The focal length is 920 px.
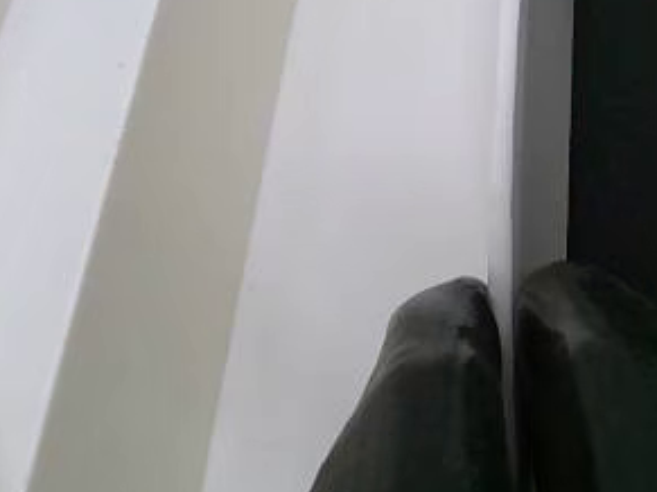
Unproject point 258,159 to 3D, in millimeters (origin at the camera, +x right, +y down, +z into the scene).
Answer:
(-13, -16, 177)

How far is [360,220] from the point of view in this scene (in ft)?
0.51

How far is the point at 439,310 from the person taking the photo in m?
0.09

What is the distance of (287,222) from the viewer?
16.6 centimetres

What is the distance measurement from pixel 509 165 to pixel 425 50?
2.99 inches

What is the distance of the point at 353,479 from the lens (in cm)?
6.6

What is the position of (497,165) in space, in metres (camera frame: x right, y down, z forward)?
(0.018, -0.008, 0.095)

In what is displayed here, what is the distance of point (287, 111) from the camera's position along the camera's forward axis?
18.0cm

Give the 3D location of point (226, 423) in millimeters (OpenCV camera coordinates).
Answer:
(-16, 28, 148)

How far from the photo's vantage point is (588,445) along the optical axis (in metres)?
0.07

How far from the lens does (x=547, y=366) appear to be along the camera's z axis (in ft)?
0.25

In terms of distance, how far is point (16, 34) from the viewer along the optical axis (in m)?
0.26

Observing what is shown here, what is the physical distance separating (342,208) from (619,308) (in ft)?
0.28

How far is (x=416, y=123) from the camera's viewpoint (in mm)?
160

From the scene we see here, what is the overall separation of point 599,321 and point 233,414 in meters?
0.09
